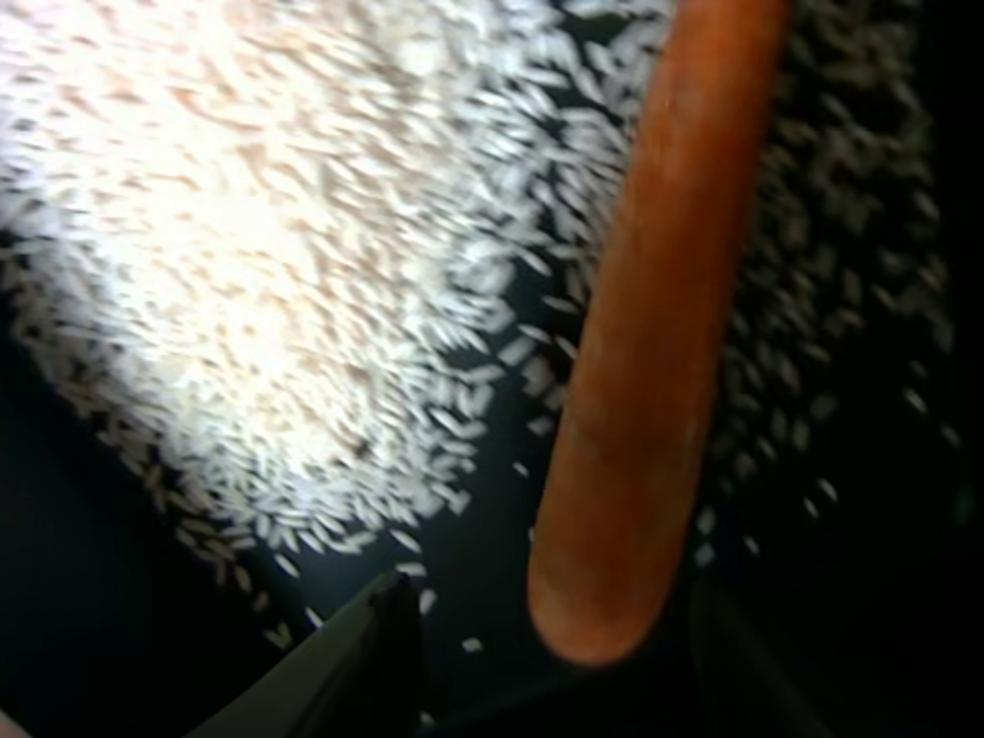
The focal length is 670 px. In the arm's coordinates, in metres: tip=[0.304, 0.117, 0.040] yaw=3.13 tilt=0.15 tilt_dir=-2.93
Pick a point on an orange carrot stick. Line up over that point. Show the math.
Orange carrot stick: at (720, 70)
Spot straight below the gripper: (513, 444)
Offset right in the picture ≈ 0.033 m
Offset up in the picture ≈ 0.070 m
Picture right, in the arm's axes = (cos(yaw), sin(yaw)) = (cos(3.13), sin(3.13)) = (-1.000, 0.012)
Picture up, in the arm's axes = (-sin(yaw), cos(yaw)) = (-0.012, -1.000)
Move = offset right × picture right + offset up × picture up = 0.033 × (-1.000, 0.012) + 0.070 × (-0.012, -1.000) = (-0.034, -0.070) m
Target = tip + move = (0.304, 0.117) + (-0.034, -0.070) = (0.270, 0.047) m
Distance to move = √((-0.034)² + (-0.070)²) = 0.078 m
Lined up already (within 0.02 m)? 0.078 ≥ 0.02, so no
